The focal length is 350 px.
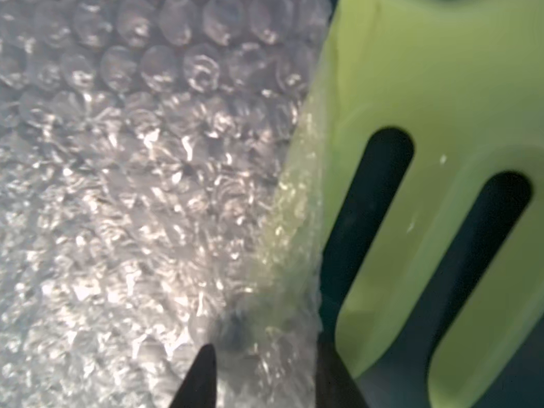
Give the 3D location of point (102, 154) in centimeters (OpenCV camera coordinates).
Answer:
(-4.4, -1.2, 8.7)

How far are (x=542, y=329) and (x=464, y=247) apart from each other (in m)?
0.028

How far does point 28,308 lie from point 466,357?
122 mm

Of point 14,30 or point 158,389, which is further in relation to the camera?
point 158,389

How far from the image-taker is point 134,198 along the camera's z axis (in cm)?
9.0

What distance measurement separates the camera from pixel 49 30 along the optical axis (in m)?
0.078

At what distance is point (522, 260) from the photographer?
8.4 centimetres

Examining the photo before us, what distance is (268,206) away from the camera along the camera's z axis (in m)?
0.087

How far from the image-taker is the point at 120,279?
0.316 feet

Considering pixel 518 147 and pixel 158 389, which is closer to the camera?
pixel 518 147

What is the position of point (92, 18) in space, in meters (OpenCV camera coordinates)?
(-0.042, -0.041, 0.077)

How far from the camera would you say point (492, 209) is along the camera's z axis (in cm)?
8.6

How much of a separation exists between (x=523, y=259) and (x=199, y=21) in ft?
0.294

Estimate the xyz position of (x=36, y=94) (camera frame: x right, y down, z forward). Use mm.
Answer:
(-60, -26, 83)

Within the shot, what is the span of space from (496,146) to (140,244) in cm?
8.8

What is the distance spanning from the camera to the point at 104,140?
86 millimetres

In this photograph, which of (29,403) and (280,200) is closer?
(280,200)

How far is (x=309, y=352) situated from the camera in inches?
3.78

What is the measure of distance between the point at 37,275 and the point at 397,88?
0.106 metres

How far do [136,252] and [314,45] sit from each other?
0.220 ft

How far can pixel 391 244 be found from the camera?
0.087 m
